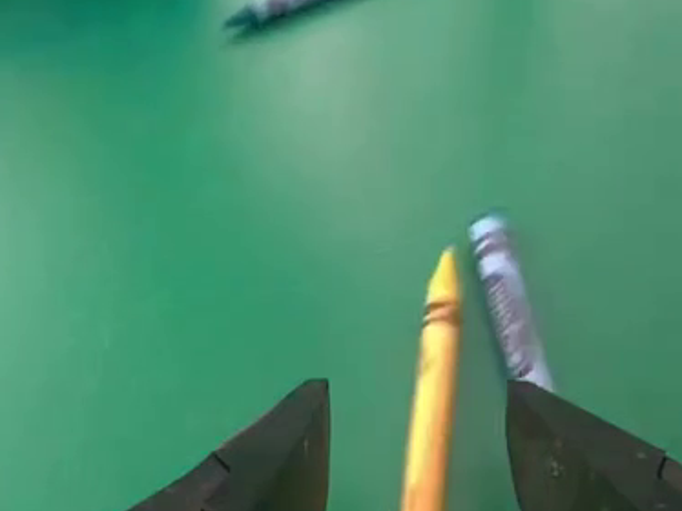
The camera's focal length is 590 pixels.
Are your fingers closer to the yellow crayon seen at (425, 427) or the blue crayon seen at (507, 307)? yellow crayon
